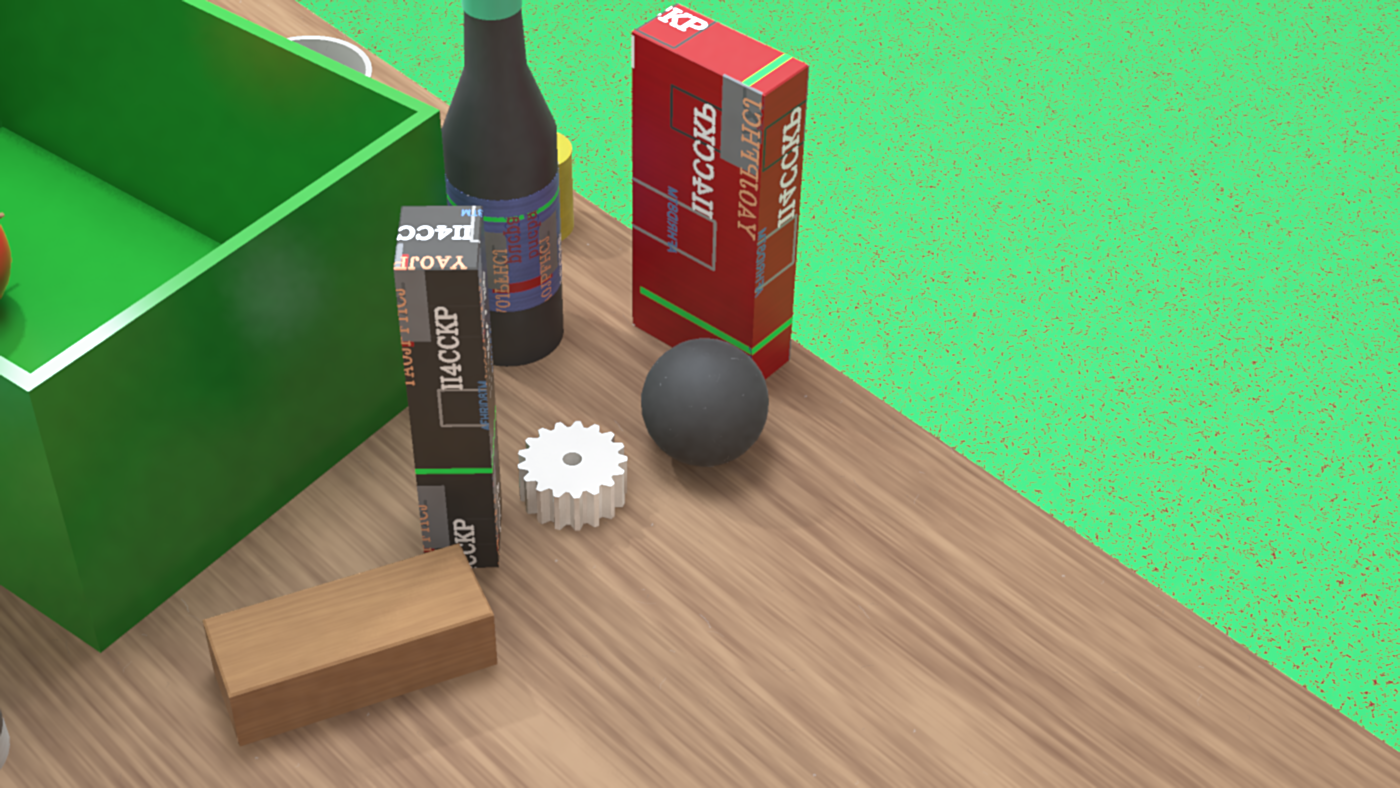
Depth to the spot at pixel (40, 591), please. I need it in cm.
The distance between the lens and the spot at pixel (40, 591) is 97.6 cm.
Depth to the block at (350, 643), please. I need it in cm.
The distance between the lens and the block at (350, 643) is 93.2 cm.
Depth to the ball at (704, 402), please. I need it in cm.
The distance between the lens and the ball at (704, 402) is 102.8 cm.
